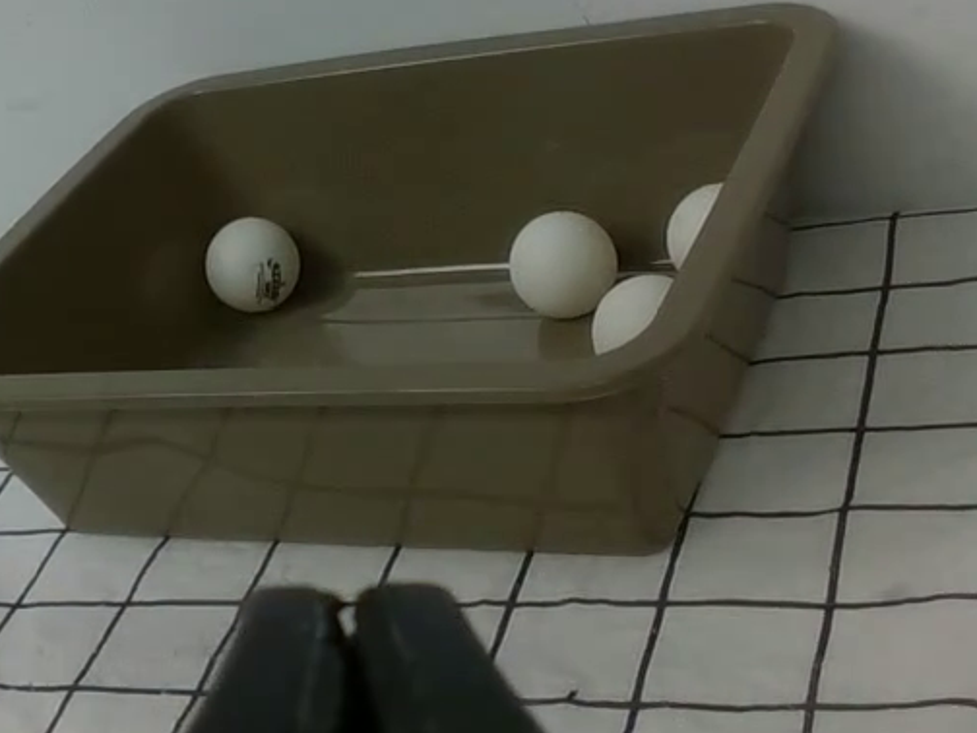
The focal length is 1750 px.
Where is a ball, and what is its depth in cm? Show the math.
Location: (559, 262)
Edges: (508, 264), (615, 264)
Size in pixels = 615 - 508 = 107 px
Physical size: about 4.0 cm
Distance from the camera = focal length * physical size / size in pixels = 1750 * 4.0 / 107 = 65.4 cm
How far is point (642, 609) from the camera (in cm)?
52.1
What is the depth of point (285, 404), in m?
0.544
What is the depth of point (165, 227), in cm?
75.9
